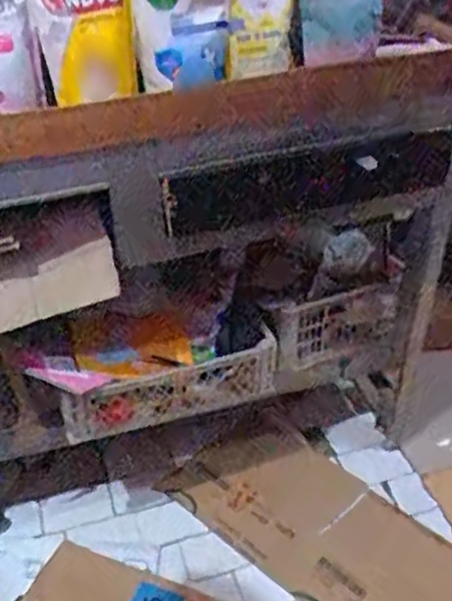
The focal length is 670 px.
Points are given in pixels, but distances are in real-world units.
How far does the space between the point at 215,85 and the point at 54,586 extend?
913mm

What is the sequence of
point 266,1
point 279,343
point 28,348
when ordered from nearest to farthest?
point 266,1 → point 28,348 → point 279,343

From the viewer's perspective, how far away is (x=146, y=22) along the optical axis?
886 mm

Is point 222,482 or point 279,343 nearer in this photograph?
point 279,343

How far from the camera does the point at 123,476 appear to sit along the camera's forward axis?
1.383 m

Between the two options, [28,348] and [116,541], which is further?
[116,541]

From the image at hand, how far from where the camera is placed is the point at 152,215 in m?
0.956

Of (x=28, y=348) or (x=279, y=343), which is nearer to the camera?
(x=28, y=348)

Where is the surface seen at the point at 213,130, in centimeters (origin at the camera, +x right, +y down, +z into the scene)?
(-1.7, -23.6, 96.0)

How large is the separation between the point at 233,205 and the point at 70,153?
0.242 m

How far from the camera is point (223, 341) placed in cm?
119.5

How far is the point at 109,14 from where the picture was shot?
86.6 cm

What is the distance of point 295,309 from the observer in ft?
3.918

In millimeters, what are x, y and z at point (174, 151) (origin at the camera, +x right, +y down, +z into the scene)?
(-71, -205, 947)

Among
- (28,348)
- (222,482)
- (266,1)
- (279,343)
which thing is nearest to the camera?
(266,1)

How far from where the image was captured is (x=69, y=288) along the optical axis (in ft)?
3.222

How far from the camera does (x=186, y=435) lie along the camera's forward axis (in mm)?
1431

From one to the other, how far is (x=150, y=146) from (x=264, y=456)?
754 millimetres

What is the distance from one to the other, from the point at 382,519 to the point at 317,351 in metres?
0.358

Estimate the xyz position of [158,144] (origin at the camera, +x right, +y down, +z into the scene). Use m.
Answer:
(-0.092, -0.211, 0.932)

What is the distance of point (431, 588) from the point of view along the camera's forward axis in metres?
1.150

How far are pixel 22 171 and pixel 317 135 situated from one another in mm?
423

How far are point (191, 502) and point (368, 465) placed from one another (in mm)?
417
